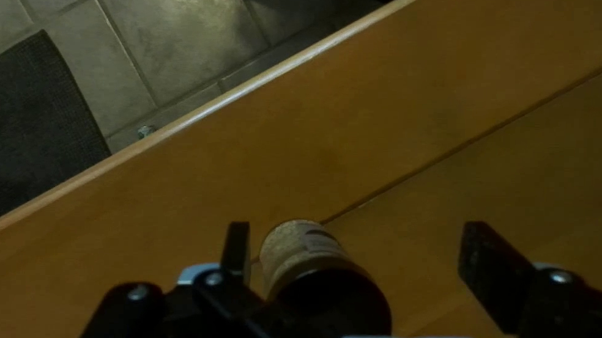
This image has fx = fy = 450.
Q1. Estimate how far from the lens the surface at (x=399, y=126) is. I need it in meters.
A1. 0.248 metres.

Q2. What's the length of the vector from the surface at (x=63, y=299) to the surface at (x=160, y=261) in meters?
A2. 0.057 metres.

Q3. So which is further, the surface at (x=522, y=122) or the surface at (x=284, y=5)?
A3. The surface at (x=284, y=5).

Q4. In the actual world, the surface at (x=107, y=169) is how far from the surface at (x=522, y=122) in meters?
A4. 0.227 metres.

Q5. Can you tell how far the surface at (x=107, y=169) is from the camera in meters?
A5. 0.234 metres.

